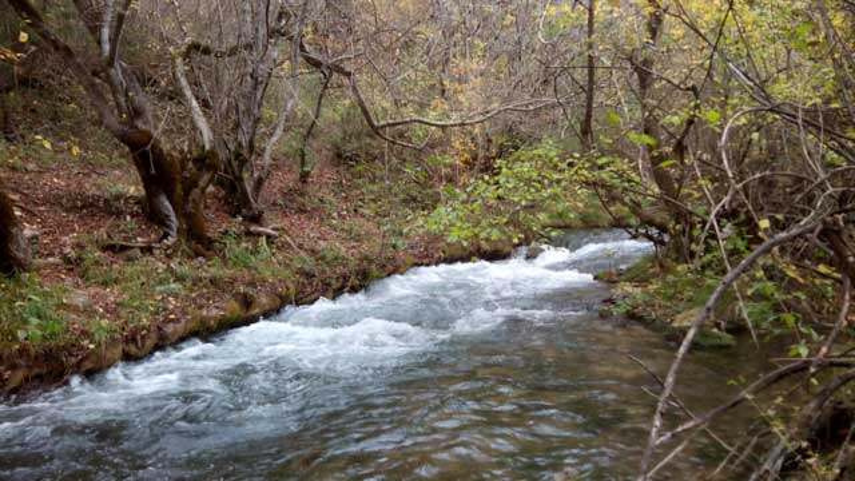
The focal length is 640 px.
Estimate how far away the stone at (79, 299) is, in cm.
791.0
